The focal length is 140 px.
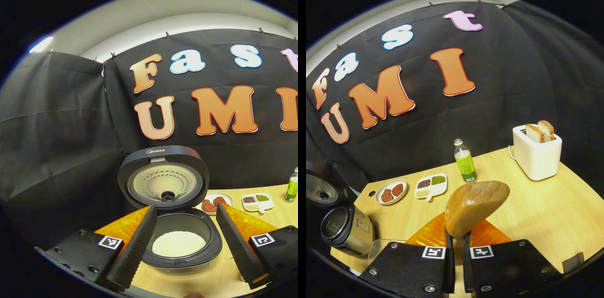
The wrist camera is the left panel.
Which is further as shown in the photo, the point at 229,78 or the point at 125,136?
the point at 125,136

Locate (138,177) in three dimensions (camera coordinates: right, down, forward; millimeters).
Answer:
(-30, 80, 328)

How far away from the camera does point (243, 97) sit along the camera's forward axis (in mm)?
521

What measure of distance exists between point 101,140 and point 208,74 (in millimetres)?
893

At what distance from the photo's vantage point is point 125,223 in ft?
0.340

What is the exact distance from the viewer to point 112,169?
39.50 inches

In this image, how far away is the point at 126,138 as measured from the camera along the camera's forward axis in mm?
1112

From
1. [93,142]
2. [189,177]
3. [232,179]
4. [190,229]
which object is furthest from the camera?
[93,142]

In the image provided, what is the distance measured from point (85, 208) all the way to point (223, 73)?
4.119 ft

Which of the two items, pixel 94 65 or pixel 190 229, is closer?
pixel 190 229

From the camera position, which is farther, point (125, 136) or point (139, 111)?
point (125, 136)

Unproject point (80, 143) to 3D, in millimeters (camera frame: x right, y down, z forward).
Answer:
(-467, -42, 801)

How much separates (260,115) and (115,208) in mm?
1221

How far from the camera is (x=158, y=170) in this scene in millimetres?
312

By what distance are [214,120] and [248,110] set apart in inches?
8.24

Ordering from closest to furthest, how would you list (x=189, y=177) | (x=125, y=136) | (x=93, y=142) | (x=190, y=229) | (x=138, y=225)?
(x=138, y=225) → (x=189, y=177) → (x=190, y=229) → (x=93, y=142) → (x=125, y=136)

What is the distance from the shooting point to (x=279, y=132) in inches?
17.75

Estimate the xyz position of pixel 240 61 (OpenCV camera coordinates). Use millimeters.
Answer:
(481, -597, 470)

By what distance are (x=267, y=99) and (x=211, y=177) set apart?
0.653m

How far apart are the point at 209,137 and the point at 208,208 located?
0.449 metres

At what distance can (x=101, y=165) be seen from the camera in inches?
36.21

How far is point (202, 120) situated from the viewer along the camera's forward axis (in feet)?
2.294

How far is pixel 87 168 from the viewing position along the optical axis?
0.809 m
